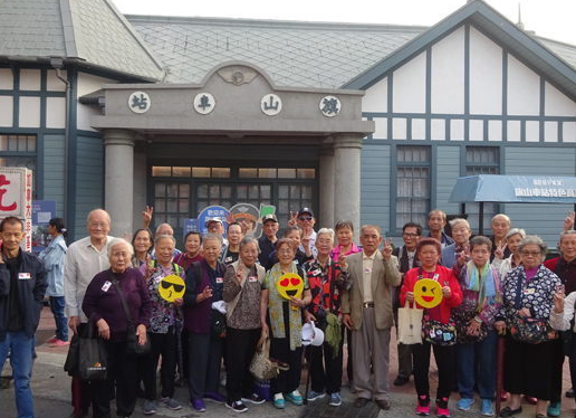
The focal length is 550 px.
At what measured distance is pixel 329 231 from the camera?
214 inches

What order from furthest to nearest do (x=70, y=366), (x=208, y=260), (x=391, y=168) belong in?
(x=391, y=168)
(x=208, y=260)
(x=70, y=366)

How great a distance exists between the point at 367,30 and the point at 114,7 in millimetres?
7699

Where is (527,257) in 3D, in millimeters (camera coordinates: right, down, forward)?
(2121, 430, 4870)

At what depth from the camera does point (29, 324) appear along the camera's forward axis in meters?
4.54

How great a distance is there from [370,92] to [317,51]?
348 centimetres

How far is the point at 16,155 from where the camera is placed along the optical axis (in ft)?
38.0

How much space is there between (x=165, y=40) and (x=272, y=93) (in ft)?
19.9

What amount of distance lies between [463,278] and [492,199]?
19.8ft

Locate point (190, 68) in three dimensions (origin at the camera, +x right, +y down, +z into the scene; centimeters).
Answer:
(-255, -365, 1419)

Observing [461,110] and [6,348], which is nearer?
[6,348]

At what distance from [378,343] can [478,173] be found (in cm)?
896

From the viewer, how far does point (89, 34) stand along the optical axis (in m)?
12.3

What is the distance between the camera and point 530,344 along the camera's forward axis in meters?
4.98

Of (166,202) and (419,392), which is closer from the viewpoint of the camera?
(419,392)

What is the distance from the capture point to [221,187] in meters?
13.6

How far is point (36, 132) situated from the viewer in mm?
11596

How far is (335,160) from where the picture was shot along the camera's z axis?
1119 centimetres

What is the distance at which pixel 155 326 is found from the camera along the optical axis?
16.2 ft

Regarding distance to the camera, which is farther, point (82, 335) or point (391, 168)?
point (391, 168)

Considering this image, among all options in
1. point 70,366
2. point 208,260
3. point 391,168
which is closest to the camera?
point 70,366

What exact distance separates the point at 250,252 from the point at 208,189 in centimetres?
862

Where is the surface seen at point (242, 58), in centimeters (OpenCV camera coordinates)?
(-122, -407, 1475)
